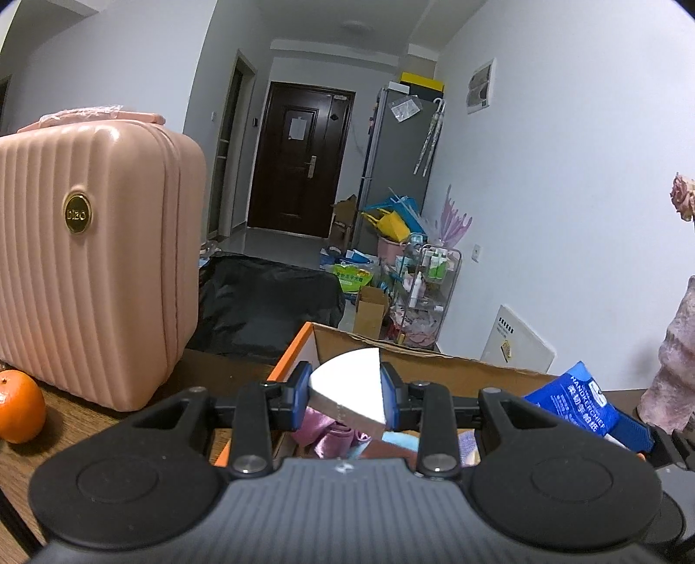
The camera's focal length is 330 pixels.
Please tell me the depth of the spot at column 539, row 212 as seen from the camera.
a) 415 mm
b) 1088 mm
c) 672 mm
b)
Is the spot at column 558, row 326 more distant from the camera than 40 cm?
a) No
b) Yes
b)
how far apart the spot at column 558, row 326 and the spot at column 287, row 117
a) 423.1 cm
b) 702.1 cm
a)
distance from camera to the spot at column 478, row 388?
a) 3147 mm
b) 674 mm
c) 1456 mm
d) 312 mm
d)
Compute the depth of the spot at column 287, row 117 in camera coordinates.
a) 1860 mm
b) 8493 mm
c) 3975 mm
c)
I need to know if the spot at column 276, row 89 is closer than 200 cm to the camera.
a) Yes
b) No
b)
